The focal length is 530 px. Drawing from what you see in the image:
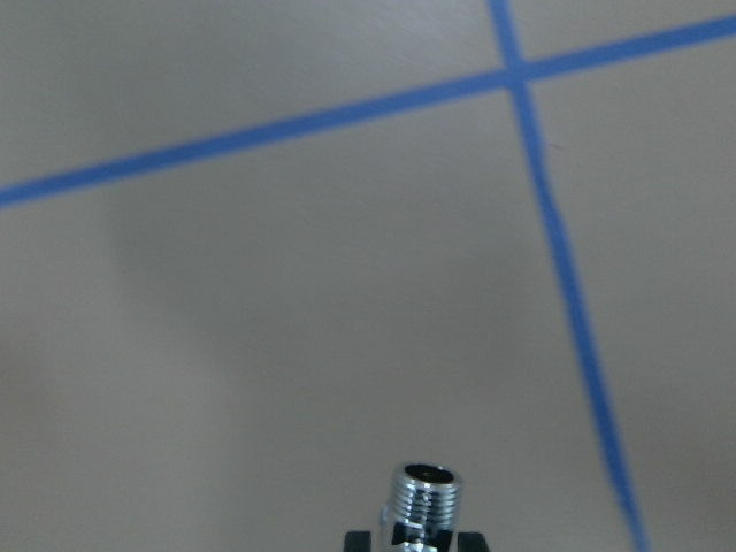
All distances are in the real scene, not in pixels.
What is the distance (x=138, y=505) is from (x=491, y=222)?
232 millimetres

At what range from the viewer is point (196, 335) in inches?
10.74

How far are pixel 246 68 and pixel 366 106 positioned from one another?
0.07m

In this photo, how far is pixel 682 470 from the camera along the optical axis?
0.26 metres

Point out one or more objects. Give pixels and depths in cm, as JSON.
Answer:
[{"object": "pipe", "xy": [423, 505], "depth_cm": 14.1}]

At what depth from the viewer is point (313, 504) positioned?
270mm

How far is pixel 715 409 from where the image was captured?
0.852 ft

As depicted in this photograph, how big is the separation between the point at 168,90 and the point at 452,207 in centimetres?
15.8

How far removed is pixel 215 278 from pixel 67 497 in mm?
139

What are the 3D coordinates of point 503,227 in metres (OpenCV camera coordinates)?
(0.067, -0.023, 0.265)

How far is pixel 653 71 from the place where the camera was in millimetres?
261

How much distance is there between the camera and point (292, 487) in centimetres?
27.1

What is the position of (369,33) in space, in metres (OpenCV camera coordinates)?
(0.001, -0.122, 0.268)

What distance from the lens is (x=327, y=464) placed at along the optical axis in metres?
0.27

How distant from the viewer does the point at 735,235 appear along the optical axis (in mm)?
259
